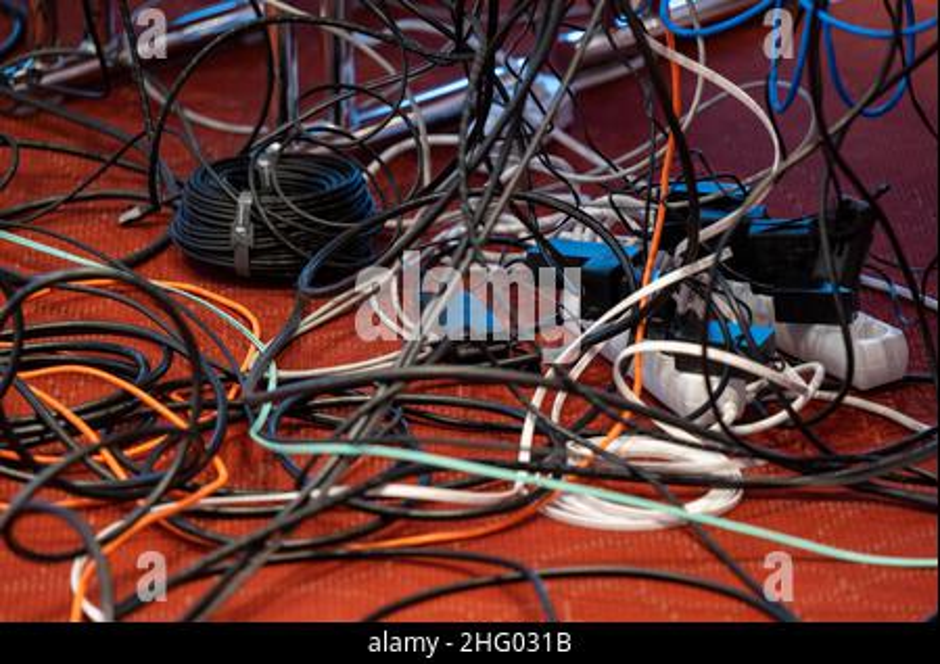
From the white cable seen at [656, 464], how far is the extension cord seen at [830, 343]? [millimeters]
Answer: 287
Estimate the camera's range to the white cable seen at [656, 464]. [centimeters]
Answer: 210.2
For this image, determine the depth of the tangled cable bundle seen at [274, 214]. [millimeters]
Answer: 2528
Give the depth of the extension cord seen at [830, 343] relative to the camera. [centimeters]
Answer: 226.2
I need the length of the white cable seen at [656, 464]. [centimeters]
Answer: 20.3
